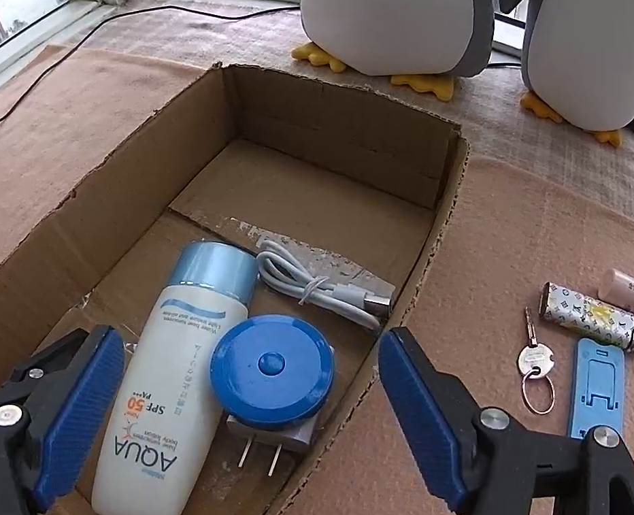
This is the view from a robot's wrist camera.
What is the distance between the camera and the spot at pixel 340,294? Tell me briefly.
Looks like 0.201m.
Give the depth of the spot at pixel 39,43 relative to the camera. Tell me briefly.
About 0.423m.
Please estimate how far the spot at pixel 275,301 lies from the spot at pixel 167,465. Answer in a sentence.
That's roughly 0.104m.
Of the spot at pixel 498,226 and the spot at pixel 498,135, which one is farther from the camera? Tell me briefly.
Looks like the spot at pixel 498,135.
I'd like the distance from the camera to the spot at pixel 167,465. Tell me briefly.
Approximately 0.145m.
